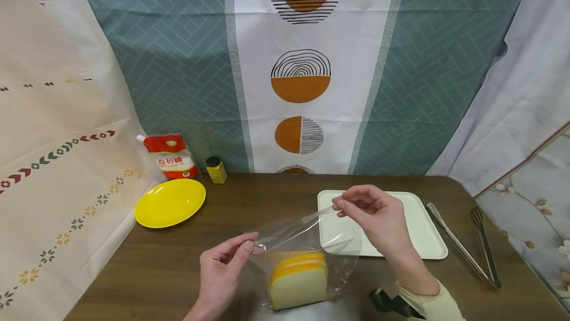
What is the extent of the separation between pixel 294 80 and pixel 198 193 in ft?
1.51

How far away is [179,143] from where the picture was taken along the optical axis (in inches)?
25.50

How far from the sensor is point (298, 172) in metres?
0.76

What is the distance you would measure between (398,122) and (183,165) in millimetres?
687

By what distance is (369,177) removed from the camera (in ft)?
2.48

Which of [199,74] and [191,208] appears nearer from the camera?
[199,74]

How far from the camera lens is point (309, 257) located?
377 mm

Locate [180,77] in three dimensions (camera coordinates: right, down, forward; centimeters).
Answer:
(-24.8, -21.4, 48.6)

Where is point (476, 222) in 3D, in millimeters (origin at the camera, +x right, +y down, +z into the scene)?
(503, 181, 560)

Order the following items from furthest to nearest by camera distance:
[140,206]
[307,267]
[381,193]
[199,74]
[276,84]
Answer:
[140,206]
[276,84]
[199,74]
[307,267]
[381,193]

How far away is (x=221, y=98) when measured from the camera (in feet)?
1.77

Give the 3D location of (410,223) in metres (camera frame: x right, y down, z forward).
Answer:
(0.331, 0.186, 0.568)

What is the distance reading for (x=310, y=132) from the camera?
2.099ft

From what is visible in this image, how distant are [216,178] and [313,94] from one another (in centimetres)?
42.3

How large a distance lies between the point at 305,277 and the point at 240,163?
0.46 m

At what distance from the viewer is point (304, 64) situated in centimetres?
51.5

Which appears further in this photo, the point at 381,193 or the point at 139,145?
the point at 139,145

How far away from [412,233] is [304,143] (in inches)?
15.97

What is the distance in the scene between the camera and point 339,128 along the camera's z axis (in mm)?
626

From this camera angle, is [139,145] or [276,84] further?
[139,145]

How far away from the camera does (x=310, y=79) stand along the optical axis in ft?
1.77

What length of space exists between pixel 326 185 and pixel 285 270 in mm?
408

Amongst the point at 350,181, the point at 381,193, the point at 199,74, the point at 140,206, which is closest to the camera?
the point at 381,193
